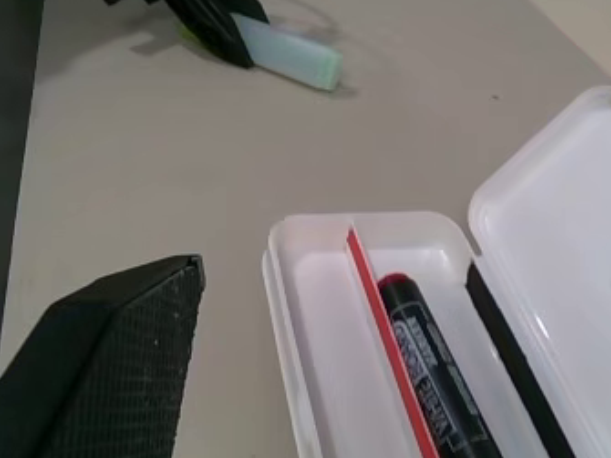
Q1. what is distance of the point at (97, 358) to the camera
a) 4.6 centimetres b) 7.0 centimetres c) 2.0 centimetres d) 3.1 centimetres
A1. b

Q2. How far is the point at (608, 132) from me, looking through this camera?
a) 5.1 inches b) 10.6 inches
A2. b

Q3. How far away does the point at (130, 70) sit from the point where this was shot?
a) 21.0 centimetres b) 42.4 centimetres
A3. b

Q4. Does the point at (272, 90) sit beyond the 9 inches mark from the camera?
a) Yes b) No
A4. a

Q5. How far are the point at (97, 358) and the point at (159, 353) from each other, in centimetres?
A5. 1.7 centimetres

